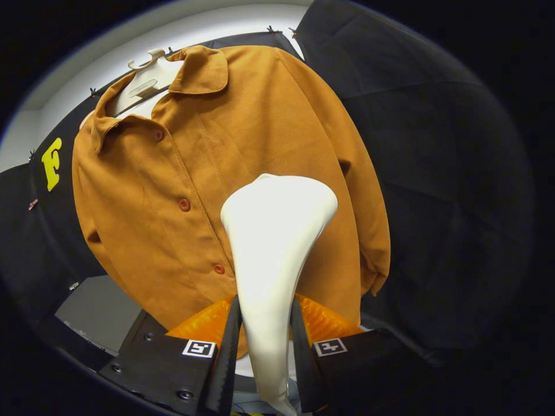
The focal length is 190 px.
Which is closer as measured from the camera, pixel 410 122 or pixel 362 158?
pixel 362 158

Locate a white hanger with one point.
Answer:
(148,78)

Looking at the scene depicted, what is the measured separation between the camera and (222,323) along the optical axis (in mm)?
88

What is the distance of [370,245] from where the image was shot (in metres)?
0.267

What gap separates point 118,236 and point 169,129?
189 millimetres

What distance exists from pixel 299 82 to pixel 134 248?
352mm

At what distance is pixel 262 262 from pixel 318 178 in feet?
0.420

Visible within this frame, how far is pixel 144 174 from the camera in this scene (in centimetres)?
19.0

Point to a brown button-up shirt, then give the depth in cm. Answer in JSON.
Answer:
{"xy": [215, 173], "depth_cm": 19.7}

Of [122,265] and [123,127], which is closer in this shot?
[123,127]

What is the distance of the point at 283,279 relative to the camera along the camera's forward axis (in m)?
0.118

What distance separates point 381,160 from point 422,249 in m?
0.399

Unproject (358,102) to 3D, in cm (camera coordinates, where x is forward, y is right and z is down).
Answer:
(57.5, 31.8, -47.0)

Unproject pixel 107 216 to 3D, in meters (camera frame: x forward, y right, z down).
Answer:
(0.195, -0.249, 0.012)

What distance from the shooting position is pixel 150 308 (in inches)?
8.76

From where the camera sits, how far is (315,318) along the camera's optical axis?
9.4 cm

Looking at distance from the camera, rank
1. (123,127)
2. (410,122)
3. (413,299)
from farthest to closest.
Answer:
(413,299) → (410,122) → (123,127)

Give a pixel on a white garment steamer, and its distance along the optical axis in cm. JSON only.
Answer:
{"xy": [273, 237], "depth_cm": 12.9}

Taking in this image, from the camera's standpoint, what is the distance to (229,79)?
173mm

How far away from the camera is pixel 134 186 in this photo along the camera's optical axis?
0.193 meters

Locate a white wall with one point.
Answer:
[122, 52]
